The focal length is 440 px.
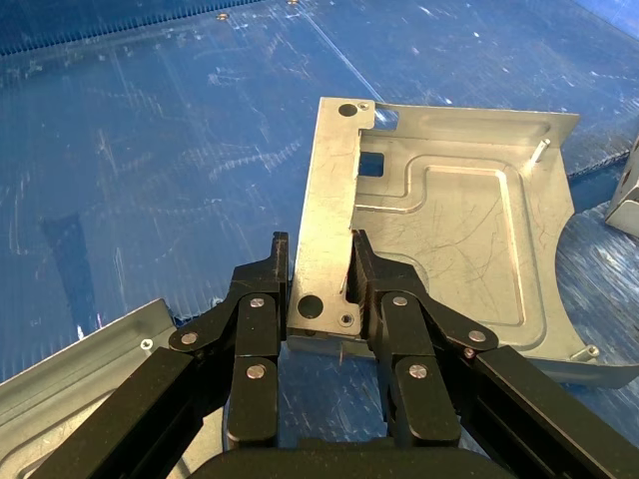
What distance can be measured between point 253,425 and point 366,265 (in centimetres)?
7.3

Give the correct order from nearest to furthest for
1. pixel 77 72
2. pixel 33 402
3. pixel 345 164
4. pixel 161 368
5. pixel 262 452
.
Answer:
pixel 262 452
pixel 161 368
pixel 33 402
pixel 345 164
pixel 77 72

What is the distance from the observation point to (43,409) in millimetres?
131

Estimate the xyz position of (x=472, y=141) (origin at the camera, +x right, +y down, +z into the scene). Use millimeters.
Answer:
(73, -47, 212)

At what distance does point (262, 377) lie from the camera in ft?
0.296

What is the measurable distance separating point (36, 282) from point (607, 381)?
0.682 feet

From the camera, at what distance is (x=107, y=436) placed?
7.6 cm

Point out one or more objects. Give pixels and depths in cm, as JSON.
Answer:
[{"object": "held plate", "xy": [460, 240], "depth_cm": 19.1}]

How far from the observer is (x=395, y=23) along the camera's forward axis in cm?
30.1

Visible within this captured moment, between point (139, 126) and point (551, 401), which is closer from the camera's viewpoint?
point (551, 401)

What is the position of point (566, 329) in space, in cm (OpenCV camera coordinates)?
(9.1, 3.3, 16.4)

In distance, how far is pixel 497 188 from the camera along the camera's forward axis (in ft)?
0.674

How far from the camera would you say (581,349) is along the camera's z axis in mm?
158

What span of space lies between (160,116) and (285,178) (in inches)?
3.25

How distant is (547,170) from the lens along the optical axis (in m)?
0.206

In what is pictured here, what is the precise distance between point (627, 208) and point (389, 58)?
156 millimetres

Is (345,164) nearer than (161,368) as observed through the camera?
No

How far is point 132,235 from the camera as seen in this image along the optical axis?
0.178m
